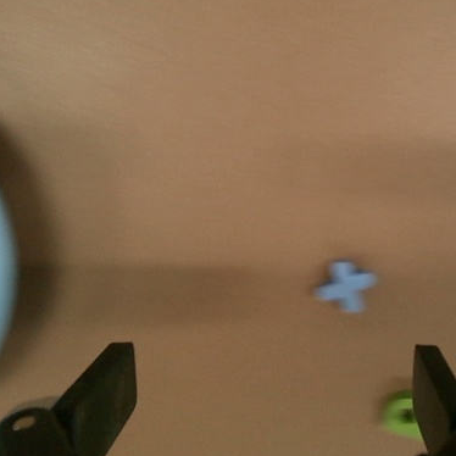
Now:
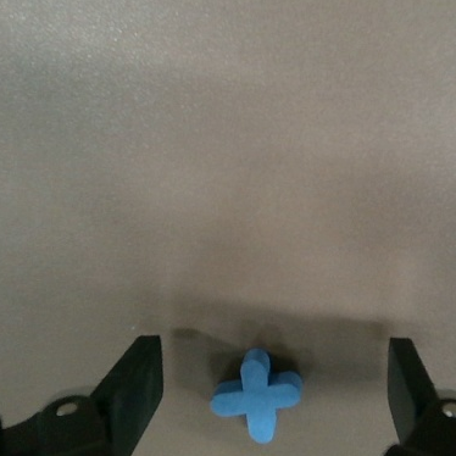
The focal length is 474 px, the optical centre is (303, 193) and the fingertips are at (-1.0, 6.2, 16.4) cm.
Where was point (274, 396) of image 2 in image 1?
[358, 282]
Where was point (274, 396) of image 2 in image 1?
[358, 282]
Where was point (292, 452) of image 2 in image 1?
[378, 317]
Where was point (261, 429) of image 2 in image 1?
[350, 305]
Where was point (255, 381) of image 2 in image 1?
[342, 274]
